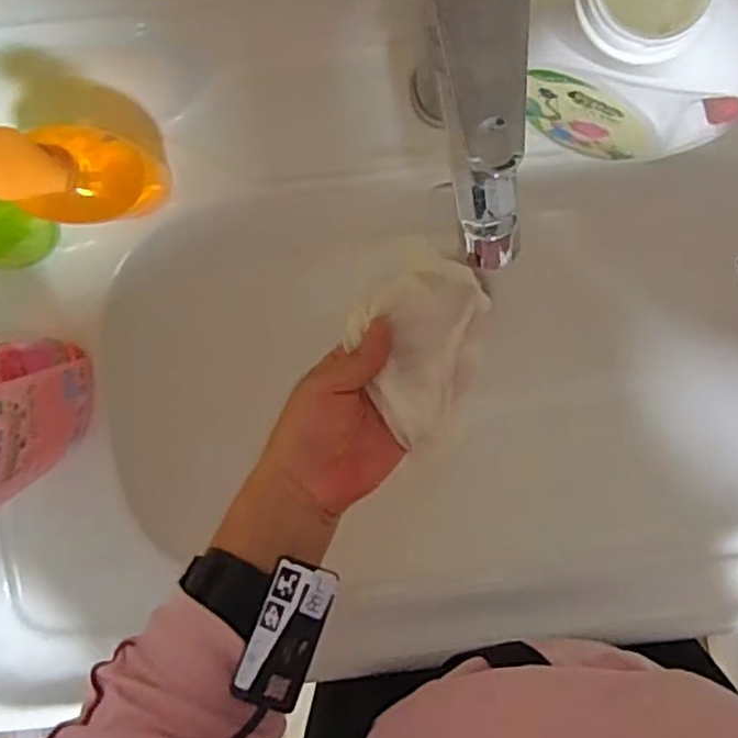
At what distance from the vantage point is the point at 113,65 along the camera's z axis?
46.2 centimetres

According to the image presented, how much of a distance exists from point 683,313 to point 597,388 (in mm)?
98

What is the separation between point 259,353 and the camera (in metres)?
0.571

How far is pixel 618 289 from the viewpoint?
60.4 cm

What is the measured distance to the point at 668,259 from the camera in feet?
1.897

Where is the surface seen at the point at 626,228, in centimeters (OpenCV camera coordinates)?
(22.0, -12.0, 58.5)

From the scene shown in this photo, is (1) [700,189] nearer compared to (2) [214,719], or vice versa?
(2) [214,719]

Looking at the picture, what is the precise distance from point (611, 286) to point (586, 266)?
0.089 ft

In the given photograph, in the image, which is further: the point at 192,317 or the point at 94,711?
the point at 192,317

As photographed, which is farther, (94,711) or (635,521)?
(635,521)

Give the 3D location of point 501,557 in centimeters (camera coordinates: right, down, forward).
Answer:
(12.5, 17.0, 65.2)

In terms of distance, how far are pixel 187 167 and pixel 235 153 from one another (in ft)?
0.117

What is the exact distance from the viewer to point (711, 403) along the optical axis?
0.591 m

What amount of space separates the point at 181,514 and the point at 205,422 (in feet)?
0.238

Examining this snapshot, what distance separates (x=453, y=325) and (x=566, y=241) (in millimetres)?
236

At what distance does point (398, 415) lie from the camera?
1.406 ft

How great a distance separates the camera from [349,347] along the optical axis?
43.2 centimetres

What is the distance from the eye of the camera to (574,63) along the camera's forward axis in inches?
13.98

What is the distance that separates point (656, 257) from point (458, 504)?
0.912 ft

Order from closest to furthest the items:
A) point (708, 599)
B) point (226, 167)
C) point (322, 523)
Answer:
1. point (322, 523)
2. point (226, 167)
3. point (708, 599)

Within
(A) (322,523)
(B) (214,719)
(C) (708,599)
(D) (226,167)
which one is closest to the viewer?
(B) (214,719)

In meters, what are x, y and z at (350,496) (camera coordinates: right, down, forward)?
(-0.008, 0.072, 0.419)

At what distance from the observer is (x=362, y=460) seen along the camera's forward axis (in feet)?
1.394
